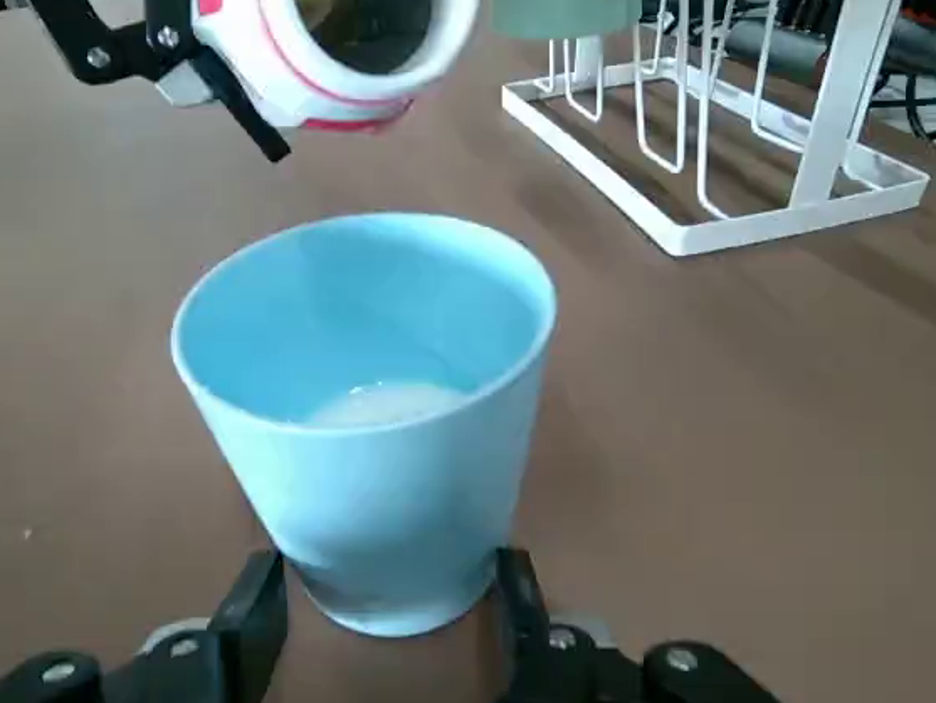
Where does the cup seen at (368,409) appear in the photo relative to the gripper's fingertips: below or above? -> Above
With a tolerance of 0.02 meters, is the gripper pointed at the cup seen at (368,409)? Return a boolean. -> False
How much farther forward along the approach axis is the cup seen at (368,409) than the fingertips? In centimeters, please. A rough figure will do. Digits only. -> 2
